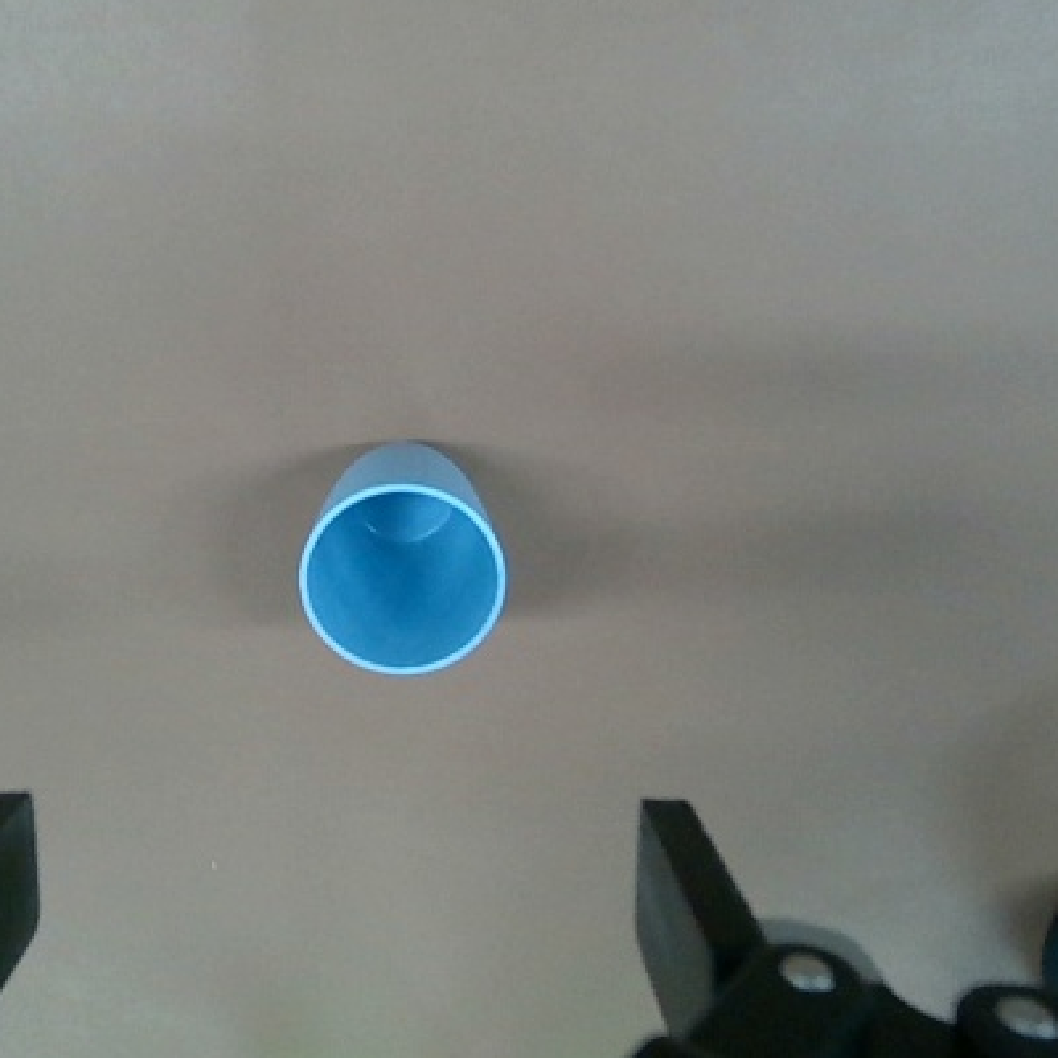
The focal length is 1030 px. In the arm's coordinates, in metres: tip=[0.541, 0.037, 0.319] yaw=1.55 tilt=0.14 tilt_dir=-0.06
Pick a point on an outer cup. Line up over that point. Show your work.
Outer cup: pixel (403, 567)
Spot straight below the gripper: (386, 404)
Gap right in the image: about 0.006 m
Gap up in the image: about -0.072 m
Image right, in the arm's axes = (cos(yaw), sin(yaw)) = (cos(1.55), sin(1.55)) = (0.021, 1.000)
Image up, in the arm's axes = (-sin(yaw), cos(yaw)) = (-1.000, 0.021)
Move = gap right * image right + gap up * image up = 0.006 * (0.021, 1.000) + (-0.072) * (-1.000, 0.021) = (0.072, 0.004) m
New position = tip + move = (0.541, 0.037) + (0.072, 0.004) = (0.613, 0.041) m
Distance to move = sqrt(0.072^2 + 0.004^2) = 0.072 m
Lined up before the move (within 0.02 m)? 0.072 >= 0.02, so no
